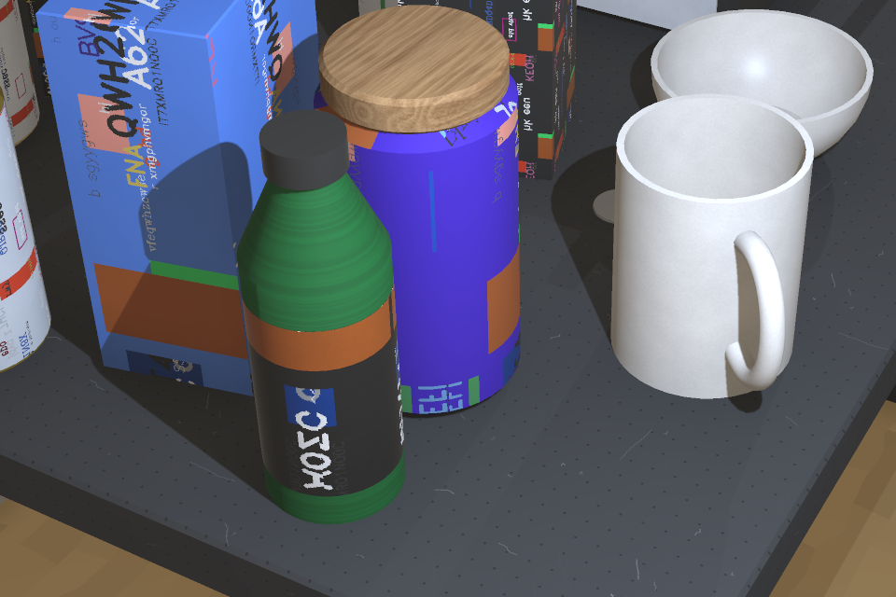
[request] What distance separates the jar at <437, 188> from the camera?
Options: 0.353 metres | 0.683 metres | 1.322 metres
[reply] 0.683 metres
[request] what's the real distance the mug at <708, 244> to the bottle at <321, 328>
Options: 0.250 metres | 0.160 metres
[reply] 0.160 metres
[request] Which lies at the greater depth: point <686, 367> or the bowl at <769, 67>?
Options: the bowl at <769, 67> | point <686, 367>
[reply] the bowl at <769, 67>
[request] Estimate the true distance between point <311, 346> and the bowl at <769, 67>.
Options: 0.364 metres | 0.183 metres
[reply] 0.364 metres
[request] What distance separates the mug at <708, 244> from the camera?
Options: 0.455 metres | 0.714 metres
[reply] 0.714 metres
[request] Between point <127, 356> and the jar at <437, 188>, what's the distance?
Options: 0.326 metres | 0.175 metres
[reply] 0.175 metres
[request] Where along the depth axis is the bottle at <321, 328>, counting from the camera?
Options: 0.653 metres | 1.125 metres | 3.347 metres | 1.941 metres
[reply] 0.653 metres
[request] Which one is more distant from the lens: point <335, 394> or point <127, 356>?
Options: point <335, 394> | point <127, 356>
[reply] point <127, 356>
